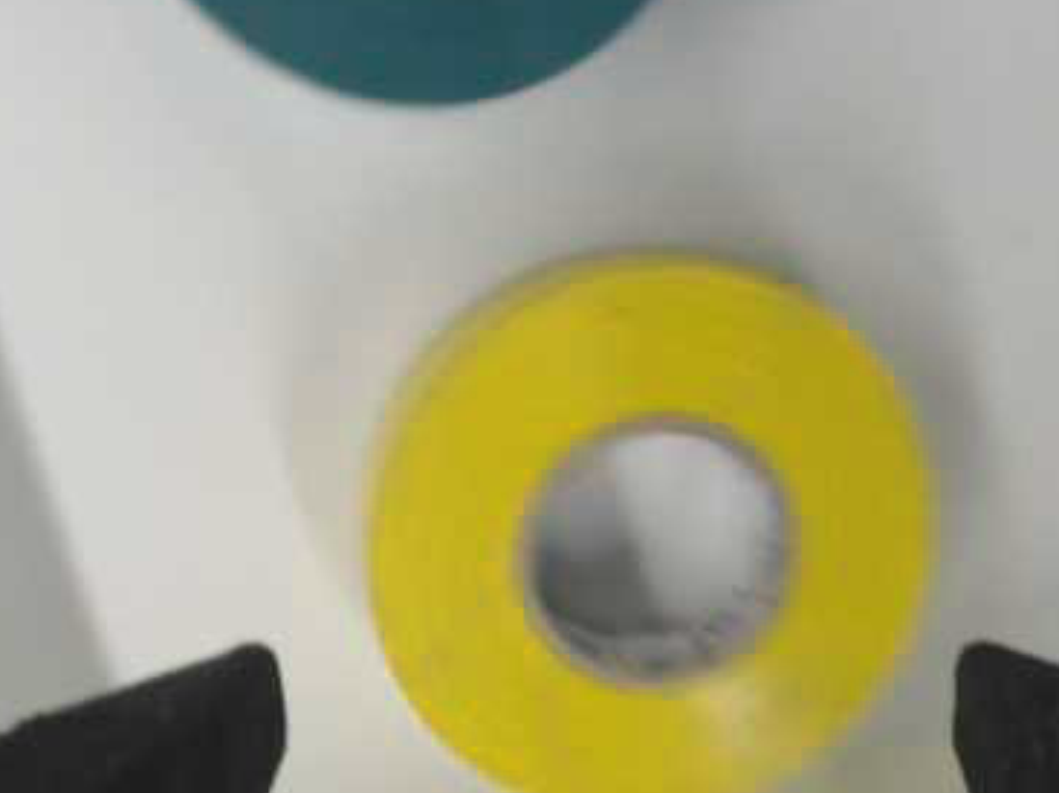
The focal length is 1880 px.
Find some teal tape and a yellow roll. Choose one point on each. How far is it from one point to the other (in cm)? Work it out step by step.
Teal tape: at (467, 27), depth ≈ 21.4 cm
Yellow roll: at (588, 348), depth ≈ 22.9 cm
Gap in the image plane ≈ 3.7 cm
Depth gap = 22.9 − 21.4 = 1.5 cm
Total distance = √(gap in the image plane² + depth gap²) = √(3.7² + 1.5²) = 4.0 cm
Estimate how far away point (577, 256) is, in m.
0.243
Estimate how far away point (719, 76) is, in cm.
23.9
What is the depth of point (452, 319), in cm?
24.3
